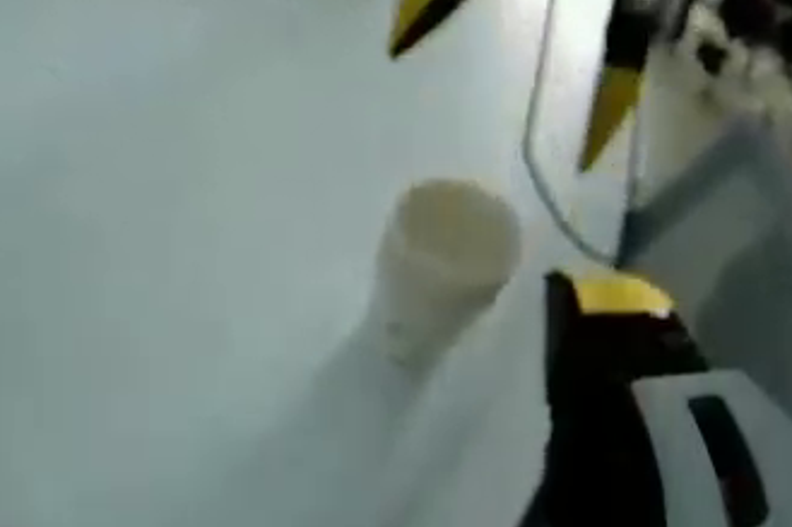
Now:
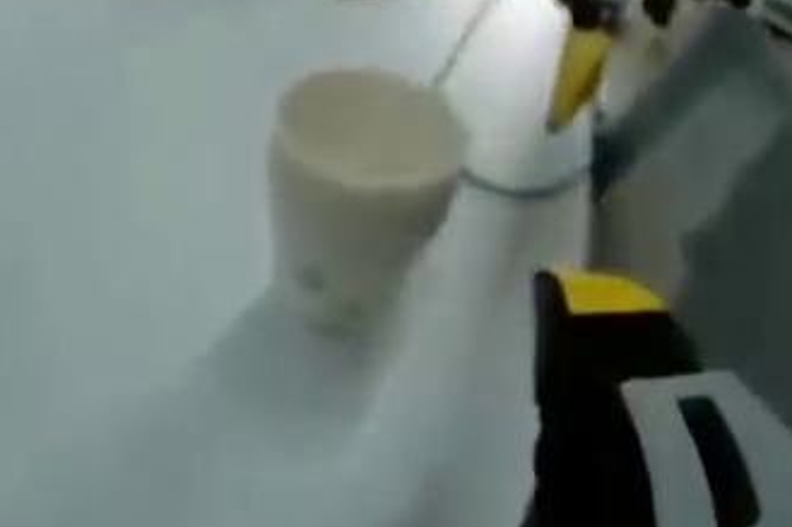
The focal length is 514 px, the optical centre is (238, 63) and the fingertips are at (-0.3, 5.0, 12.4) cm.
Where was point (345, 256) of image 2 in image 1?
[420, 311]
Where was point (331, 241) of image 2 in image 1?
[409, 299]
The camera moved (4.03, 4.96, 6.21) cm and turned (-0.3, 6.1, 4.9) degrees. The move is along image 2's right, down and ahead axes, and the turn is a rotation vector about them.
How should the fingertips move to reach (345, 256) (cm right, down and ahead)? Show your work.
Same point in image 1: (420, 311)
Lens distortion: too large to triangulate
Depth by eye ≈ 16.9 cm
Right of the camera ≈ 3.7 cm
Down from the camera ≈ 6.8 cm
Offset = (right, down, depth) - fingertips = (3.7, 6.8, 16.9) - (-0.3, 5.0, 12.4) = (4.0, 1.8, 4.5) cm
Between the fingers? no
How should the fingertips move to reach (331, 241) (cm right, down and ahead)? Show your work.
Same point in image 1: (409, 299)
Lens distortion: too large to triangulate
Depth by eye ≈ 16.6 cm
Right of the camera ≈ 3.1 cm
Down from the camera ≈ 6.0 cm
Offset = (right, down, depth) - fingertips = (3.1, 6.0, 16.6) - (-0.3, 5.0, 12.4) = (3.4, 1.0, 4.2) cm
Between the fingers? no
